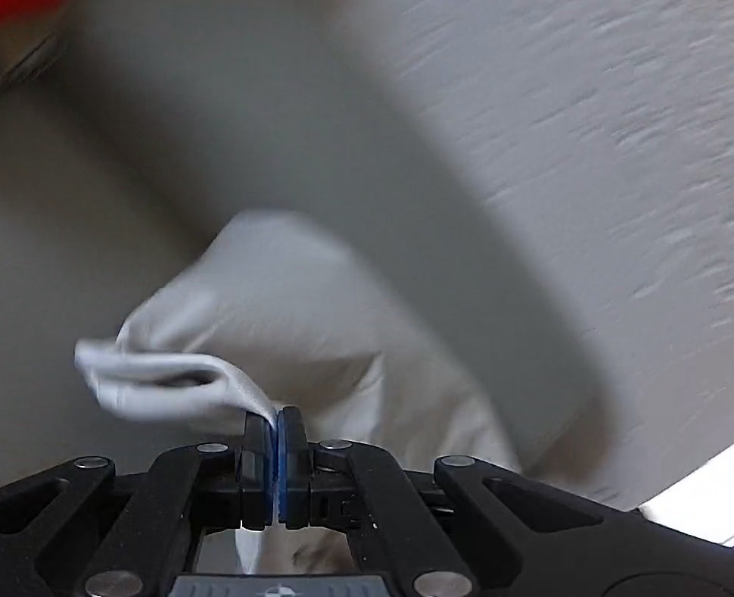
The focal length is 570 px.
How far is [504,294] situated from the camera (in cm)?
65.7

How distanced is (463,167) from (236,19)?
33.9 cm

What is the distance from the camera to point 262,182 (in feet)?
1.90

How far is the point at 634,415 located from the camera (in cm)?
83.3

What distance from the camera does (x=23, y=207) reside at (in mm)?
385

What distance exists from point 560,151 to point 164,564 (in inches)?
28.48

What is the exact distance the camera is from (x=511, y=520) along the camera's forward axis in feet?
0.26

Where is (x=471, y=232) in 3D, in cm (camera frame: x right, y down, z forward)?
(12.2, -7.5, 64.1)

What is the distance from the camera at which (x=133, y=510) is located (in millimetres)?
75

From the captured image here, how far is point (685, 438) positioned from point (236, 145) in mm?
847

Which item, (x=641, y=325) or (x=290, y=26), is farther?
(x=641, y=325)

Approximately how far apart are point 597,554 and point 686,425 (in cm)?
94.0

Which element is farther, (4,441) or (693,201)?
(693,201)

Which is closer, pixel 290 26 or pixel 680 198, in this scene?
pixel 290 26

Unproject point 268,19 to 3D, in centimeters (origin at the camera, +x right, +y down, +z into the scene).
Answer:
(-10.1, -30.9, 56.0)

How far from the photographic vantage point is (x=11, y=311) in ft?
1.05

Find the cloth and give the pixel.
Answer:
(303, 301)

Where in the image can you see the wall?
(614, 20)

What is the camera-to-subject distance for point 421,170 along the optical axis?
0.62m
